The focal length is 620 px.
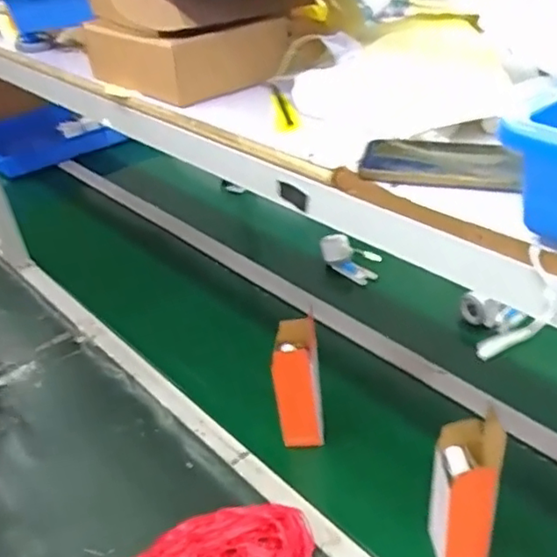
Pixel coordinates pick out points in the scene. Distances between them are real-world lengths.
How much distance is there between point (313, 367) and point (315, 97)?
40.3cm

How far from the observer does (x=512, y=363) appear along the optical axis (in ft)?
3.76

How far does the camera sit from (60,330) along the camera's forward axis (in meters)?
1.32

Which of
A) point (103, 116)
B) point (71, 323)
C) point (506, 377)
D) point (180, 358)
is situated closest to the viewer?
point (103, 116)

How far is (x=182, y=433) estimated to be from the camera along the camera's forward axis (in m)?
1.02

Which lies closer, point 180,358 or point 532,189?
point 532,189

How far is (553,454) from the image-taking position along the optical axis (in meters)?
0.89

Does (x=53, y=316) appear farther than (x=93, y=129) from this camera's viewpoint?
No

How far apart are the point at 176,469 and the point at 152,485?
0.04 metres

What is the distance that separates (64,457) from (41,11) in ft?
2.27

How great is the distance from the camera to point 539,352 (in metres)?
1.12

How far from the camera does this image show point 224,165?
65.3 cm

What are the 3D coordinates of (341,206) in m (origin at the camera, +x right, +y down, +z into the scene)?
(0.055, -0.063, 0.542)

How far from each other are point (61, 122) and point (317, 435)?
1.61 m

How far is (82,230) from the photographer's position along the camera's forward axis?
1.82 metres

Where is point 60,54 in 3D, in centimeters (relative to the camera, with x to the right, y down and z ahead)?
(-34.2, -35.0, 97.8)

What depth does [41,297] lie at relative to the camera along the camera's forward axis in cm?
142.4

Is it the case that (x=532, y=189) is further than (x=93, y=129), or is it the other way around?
(x=93, y=129)

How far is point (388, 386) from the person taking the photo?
1.08m

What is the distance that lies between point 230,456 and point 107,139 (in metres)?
1.37

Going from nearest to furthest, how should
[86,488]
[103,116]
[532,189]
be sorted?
[532,189]
[103,116]
[86,488]

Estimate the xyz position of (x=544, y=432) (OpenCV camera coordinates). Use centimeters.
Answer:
(38.6, 22.4, 89.6)

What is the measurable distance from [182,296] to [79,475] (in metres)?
0.71
